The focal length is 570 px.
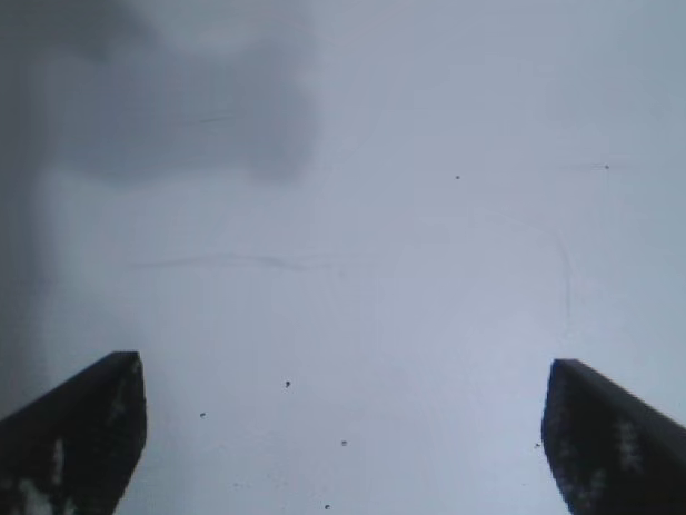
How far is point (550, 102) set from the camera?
28.4cm

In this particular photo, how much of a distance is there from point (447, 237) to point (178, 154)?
14.1 centimetres

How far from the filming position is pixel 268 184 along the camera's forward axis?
0.29 metres

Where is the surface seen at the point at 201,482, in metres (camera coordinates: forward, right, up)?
(0.297, -0.072, -0.115)

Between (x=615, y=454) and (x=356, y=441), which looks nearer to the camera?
(x=615, y=454)

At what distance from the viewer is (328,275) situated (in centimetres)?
28.9

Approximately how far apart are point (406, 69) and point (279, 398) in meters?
0.18

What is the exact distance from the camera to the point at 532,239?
11.35 inches

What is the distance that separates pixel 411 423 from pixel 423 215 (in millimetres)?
107

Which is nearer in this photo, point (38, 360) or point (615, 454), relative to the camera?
point (615, 454)

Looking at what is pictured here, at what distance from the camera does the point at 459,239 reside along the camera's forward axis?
0.29 metres

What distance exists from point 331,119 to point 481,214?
8.9cm

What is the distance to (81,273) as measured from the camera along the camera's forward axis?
28.9 cm

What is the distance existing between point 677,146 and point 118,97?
0.913ft

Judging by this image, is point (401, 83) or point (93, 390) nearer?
point (93, 390)

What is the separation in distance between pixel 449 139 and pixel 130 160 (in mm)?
159

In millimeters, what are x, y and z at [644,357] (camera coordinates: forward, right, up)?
(292, 153, -51)

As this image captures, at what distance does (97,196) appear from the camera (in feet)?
0.94

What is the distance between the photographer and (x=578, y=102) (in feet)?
0.93

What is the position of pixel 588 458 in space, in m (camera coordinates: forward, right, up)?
(0.104, 0.044, -0.036)

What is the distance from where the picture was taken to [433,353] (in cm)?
29.2
